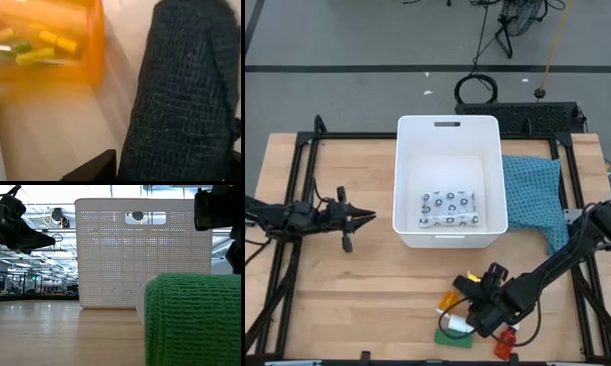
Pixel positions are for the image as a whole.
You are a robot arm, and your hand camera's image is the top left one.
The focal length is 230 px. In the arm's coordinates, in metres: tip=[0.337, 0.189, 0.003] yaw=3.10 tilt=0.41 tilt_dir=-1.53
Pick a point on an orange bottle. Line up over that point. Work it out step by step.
Orange bottle: pixel (8, 34)
Spot straight below the gripper: (168, 157)
Error right in the image ≈ -0.065 m
Error up in the image ≈ 0.051 m
Image right, in the arm's axes = (cos(yaw), sin(yaw)) = (cos(3.10), sin(3.10)) = (-0.999, 0.042)
Image up, in the arm's axes = (-sin(yaw), cos(yaw)) = (-0.042, -0.999)
Move = error right × image right + error up × image up = -0.065 × (-0.999, 0.042) + 0.051 × (-0.042, -0.999) = (0.063, -0.054) m
Goal = tip + move = (0.337, 0.189) + (0.063, -0.054) = (0.400, 0.135) m
Distance to move = √(0.063² + (-0.054)²) = 0.083 m
Already lined up (within 0.02 m)? 0.083 ≥ 0.02, so no
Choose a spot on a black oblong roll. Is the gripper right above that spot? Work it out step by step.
Black oblong roll: pixel (177, 132)
Spot straight below the gripper: (168, 157)
Error right in the image ≈ 0.001 m
Error up in the image ≈ 0.012 m
Image right, in the arm's axes = (cos(yaw), sin(yaw)) = (cos(3.10), sin(3.10)) = (-0.999, 0.042)
Image up, in the arm's axes = (-sin(yaw), cos(yaw)) = (-0.042, -0.999)
Move = error right × image right + error up × image up = 0.001 × (-0.999, 0.042) + 0.012 × (-0.042, -0.999) = (-0.002, -0.012) m
Goal = tip + move = (0.337, 0.189) + (-0.002, -0.012) = (0.335, 0.177) m
Distance to move = √((-0.002)² + (-0.012)²) = 0.012 m
Lined up (within 0.02 m)? 0.012 < 0.02, so yes
